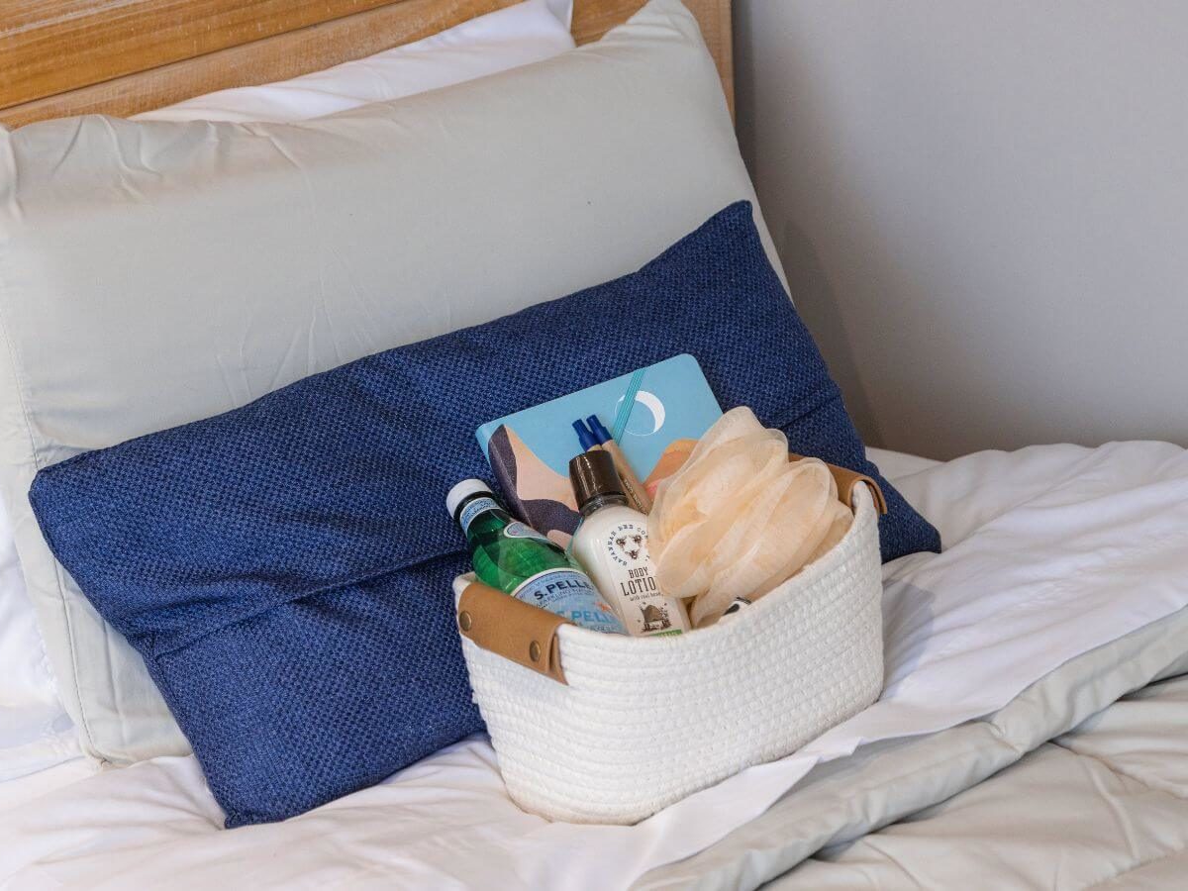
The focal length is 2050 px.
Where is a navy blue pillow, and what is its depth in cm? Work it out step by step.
Position in the image: (366, 532)
Edges: (145, 651), (791, 303)
Apparent span = √((791 - 145)² + (651 - 303)²) = 734 px
Real span ≈ 47.4 cm
Depth = focal length × real span / apparent span = 2050 × 47.4 / 734 = 132.4 cm
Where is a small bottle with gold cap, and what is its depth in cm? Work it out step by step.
Position in the image: (620, 548)
Edges: (578, 455), (654, 633)
Apparent span = √((654 - 578)² + (633 - 455)²) = 194 px
Real span ≈ 11.9 cm
Depth = focal length × real span / apparent span = 2050 × 11.9 / 194 = 125.7 cm
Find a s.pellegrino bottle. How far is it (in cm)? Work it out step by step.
Position in the image: (527, 560)
Edges: (447, 493), (625, 633)
Apparent span = √((625 - 447)² + (633 - 493)²) = 226 px
Real span ≈ 13.9 cm
Depth = focal length × real span / apparent span = 2050 × 13.9 / 226 = 126.1 cm
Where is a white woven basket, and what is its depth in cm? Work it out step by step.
Position in the image: (685, 693)
Edges: (501, 756), (878, 624)
Apparent span = √((878 - 501)² + (756 - 624)²) = 399 px
Real span ≈ 23.4 cm
Depth = focal length × real span / apparent span = 2050 × 23.4 / 399 = 120.2 cm
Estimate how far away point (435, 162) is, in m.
1.501
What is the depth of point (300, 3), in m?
1.726
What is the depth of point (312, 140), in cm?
149.2
